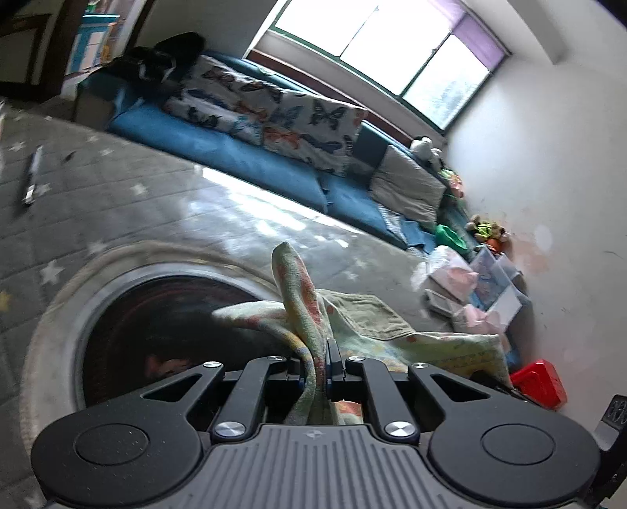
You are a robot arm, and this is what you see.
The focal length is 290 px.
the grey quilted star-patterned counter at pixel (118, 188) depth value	30 cm
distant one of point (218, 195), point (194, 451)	point (218, 195)
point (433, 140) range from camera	258 cm
